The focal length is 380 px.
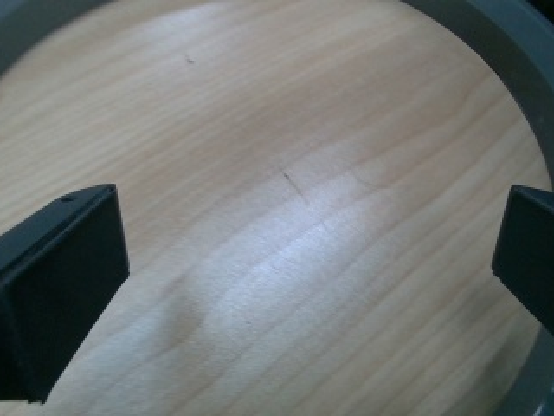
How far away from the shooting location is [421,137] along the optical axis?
0.480 feet

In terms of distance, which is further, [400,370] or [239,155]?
[239,155]

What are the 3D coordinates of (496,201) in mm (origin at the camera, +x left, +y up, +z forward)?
(-80, 2, 135)

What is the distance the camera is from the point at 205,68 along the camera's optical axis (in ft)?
0.534

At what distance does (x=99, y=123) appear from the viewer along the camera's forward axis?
152mm

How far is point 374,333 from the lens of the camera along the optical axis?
117 mm

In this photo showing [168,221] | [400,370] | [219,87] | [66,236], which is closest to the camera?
[66,236]

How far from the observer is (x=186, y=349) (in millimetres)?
116

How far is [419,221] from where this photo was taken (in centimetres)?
13.2

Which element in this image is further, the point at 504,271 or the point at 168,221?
the point at 168,221

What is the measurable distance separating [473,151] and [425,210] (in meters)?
0.034

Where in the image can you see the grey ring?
(546,96)

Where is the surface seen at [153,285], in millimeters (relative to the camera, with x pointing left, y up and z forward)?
(41, -25, 125)

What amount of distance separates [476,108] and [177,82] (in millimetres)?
126

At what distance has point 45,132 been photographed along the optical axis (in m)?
0.150

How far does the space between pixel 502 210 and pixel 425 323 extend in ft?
0.172

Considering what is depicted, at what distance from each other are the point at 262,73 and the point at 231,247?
0.078 meters

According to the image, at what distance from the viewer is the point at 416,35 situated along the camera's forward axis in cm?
16.9
